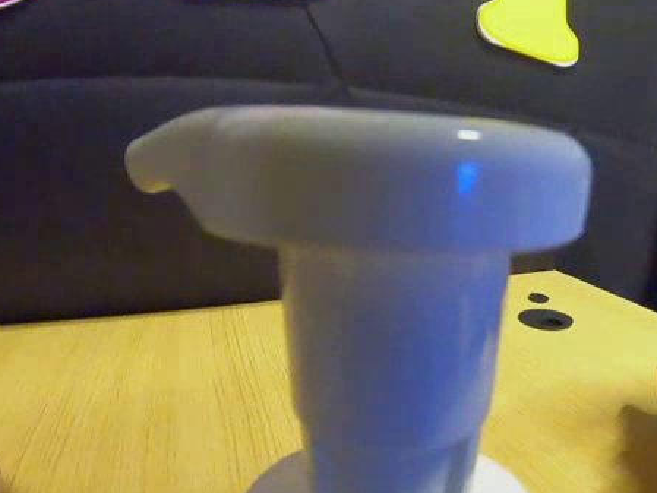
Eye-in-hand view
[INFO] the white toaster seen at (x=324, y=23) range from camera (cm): Not in this picture
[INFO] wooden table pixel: (x=139, y=420)
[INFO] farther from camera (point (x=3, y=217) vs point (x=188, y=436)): point (x=3, y=217)
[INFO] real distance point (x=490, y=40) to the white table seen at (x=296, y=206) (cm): Not in the image
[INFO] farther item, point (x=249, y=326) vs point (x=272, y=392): point (x=249, y=326)
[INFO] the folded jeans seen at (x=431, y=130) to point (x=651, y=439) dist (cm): Not visible
